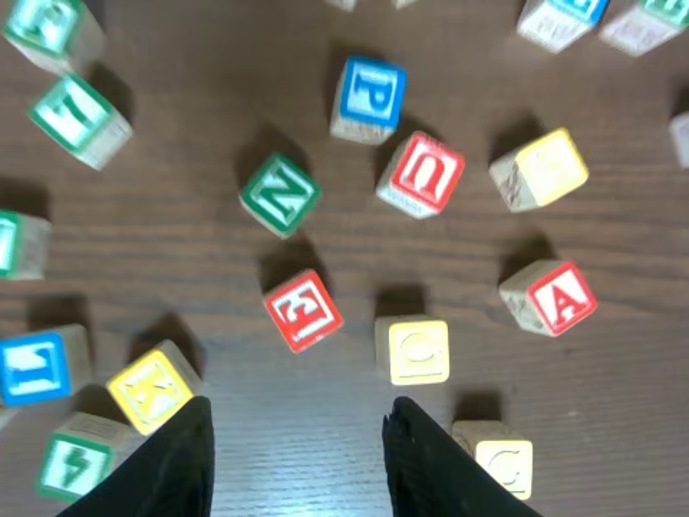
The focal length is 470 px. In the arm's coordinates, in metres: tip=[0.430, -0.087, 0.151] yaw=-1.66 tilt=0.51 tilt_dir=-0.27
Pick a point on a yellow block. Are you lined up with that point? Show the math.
Yellow block: at (553, 167)
Where the gripper would land: (264, 333)
Gap right in the image ≈ 0.144 m
Gap up in the image ≈ 0.088 m
Image right, in the arm's axes = (cos(yaw), sin(yaw)) = (cos(-1.66), sin(-1.66)) = (-0.089, -0.996)
Image up, in the arm's axes = (-sin(yaw), cos(yaw)) = (0.996, -0.089)
Move = gap right · image right + gap up · image up = 0.144 · (-0.089, -0.996) + 0.088 · (0.996, -0.089) = (0.075, -0.151) m
Goal = tip + move = (0.430, -0.087) + (0.075, -0.151) = (0.505, -0.238) m
Distance to move = √(0.075² + (-0.151)²) = 0.169 m
Lined up (within 0.02 m)? 0.169 ≥ 0.02, so no
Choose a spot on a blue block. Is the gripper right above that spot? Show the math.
Blue block: at (373, 79)
Where the gripper would land: (264, 333)
Gap right in the image ≈ 0.050 m
Gap up in the image ≈ 0.128 m
Image right, in the arm's axes = (cos(yaw), sin(yaw)) = (cos(-1.66), sin(-1.66)) = (-0.089, -0.996)
Image up, in the arm's axes = (-sin(yaw), cos(yaw)) = (0.996, -0.089)
Move = gap right · image right + gap up · image up = 0.050 · (-0.089, -0.996) + 0.128 · (0.996, -0.089) = (0.123, -0.061) m
Goal = tip + move = (0.430, -0.087) + (0.123, -0.061) = (0.553, -0.148) m
Distance to move = √(0.123² + (-0.061)²) = 0.137 m
Lined up (within 0.02 m)? 0.137 ≥ 0.02, so no
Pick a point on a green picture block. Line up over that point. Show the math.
Green picture block: at (282, 194)
Where the gripper would land: (264, 333)
Gap right in the image ≈ 0.006 m
Gap up in the image ≈ 0.070 m
Image right, in the arm's axes = (cos(yaw), sin(yaw)) = (cos(-1.66), sin(-1.66)) = (-0.089, -0.996)
Image up, in the arm's axes = (-sin(yaw), cos(yaw)) = (0.996, -0.089)
Move = gap right · image right + gap up · image up = 0.006 · (-0.089, -0.996) + 0.070 · (0.996, -0.089) = (0.069, -0.012) m
Goal = tip + move = (0.430, -0.087) + (0.069, -0.012) = (0.499, -0.099) m
Distance to move = √(0.069² + (-0.012)²) = 0.070 m
Lined up already (within 0.02 m)? 0.070 ≥ 0.02, so no
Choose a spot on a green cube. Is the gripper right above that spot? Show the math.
Green cube: at (0, 237)
Where the gripper would land: (264, 333)
Gap right in the image ≈ -0.124 m
Gap up in the image ≈ 0.047 m
Image right, in the arm's axes = (cos(yaw), sin(yaw)) = (cos(-1.66), sin(-1.66)) = (-0.089, -0.996)
Image up, in the arm's axes = (-sin(yaw), cos(yaw)) = (0.996, -0.089)
Move = gap right · image right + gap up · image up = -0.124 · (-0.089, -0.996) + 0.047 · (0.996, -0.089) = (0.058, 0.119) m
Goal = tip + move = (0.430, -0.087) + (0.058, 0.119) = (0.488, 0.032) m
Distance to move = √(0.058² + 0.119²) = 0.132 m
Lined up (within 0.02 m)? 0.132 ≥ 0.02, so no
